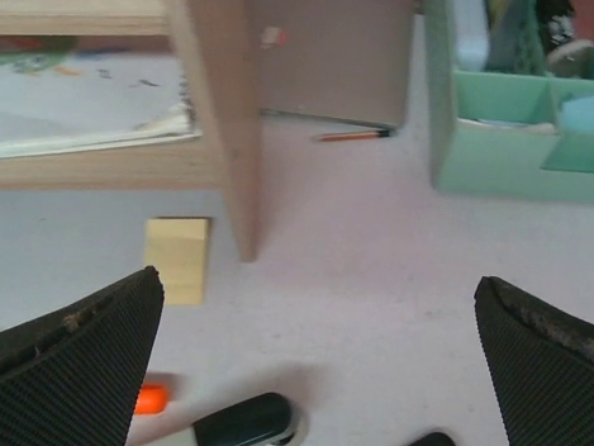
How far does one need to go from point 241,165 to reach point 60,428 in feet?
0.949

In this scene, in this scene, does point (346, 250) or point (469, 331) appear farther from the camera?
point (346, 250)

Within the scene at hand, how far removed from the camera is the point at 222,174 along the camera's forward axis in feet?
1.052

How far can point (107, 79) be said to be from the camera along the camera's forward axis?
34.9cm

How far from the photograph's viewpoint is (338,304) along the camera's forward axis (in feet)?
1.352

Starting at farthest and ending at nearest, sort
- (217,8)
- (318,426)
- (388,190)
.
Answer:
(388,190)
(318,426)
(217,8)

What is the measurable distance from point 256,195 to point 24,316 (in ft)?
0.696

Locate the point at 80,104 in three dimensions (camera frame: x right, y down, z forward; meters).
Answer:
(-0.143, -0.079, 0.340)

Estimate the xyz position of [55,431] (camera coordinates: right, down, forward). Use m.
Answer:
(-0.042, 0.036, 0.088)

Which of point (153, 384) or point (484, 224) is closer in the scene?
point (153, 384)

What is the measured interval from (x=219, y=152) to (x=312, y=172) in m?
0.188

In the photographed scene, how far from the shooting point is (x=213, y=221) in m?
0.454

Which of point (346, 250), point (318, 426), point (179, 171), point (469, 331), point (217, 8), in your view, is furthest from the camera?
point (346, 250)

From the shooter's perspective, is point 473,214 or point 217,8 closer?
point 217,8

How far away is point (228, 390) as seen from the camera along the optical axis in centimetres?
38.1

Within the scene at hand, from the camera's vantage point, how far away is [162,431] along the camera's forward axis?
1.207ft

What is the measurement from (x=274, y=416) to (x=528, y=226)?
0.929 ft

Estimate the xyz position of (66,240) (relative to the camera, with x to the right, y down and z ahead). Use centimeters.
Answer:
(-20.2, 1.5, 44.9)

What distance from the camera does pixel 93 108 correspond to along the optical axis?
33.8 cm

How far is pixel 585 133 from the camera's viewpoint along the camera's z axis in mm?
417

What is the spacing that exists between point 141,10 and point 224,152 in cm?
10.2

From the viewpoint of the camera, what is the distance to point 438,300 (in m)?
0.410

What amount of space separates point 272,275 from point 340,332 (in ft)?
0.245
